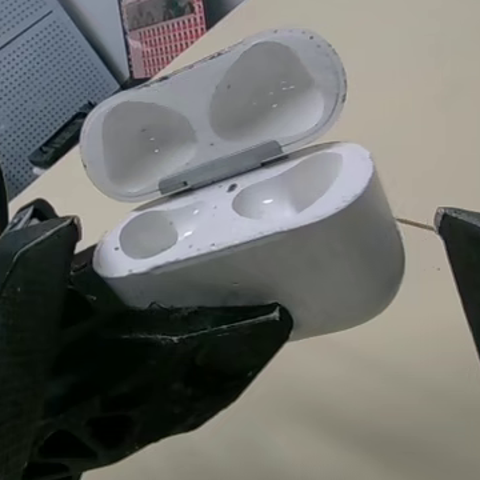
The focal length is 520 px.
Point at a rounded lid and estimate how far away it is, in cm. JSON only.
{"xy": [275, 88], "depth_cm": 9.8}
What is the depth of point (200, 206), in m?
0.10
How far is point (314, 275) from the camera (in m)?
0.09
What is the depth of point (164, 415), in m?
0.10
